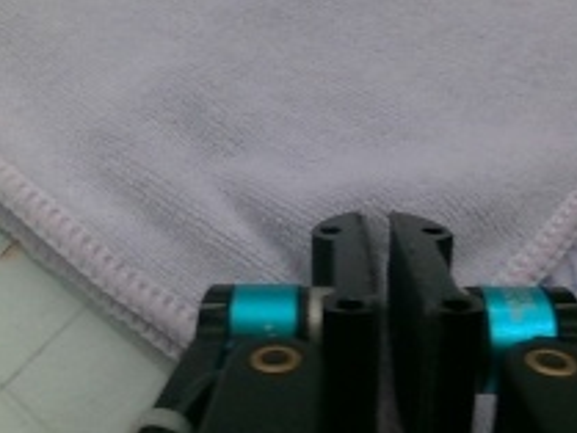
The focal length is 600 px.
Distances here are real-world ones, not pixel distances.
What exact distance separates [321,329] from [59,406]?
5.5cm

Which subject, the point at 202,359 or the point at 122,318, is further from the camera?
the point at 122,318

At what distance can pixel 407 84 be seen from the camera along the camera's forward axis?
14.0cm

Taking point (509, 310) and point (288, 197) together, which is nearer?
point (509, 310)

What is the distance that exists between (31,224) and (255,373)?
0.201 ft

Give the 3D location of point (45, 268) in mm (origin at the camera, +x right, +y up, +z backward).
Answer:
(-45, -10, -114)

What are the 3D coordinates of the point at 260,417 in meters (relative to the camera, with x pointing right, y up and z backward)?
(-0.003, -0.021, -0.061)

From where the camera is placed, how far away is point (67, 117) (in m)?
0.123

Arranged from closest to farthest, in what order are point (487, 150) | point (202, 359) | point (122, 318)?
1. point (202, 359)
2. point (122, 318)
3. point (487, 150)

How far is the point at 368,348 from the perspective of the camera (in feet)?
0.251

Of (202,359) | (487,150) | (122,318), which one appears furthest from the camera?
(487,150)

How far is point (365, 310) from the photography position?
3.01 inches

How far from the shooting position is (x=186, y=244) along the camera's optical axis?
0.338 feet

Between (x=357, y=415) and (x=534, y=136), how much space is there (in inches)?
3.12

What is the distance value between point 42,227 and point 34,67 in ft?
0.143

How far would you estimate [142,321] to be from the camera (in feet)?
0.321

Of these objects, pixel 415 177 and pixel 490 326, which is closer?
pixel 490 326

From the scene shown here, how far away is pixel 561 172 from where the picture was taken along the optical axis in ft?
0.392

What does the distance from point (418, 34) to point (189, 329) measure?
0.325 ft

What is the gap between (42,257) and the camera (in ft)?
0.369

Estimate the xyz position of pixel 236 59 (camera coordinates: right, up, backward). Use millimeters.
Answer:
(-12, 36, -138)

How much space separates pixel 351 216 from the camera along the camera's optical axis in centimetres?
10.1
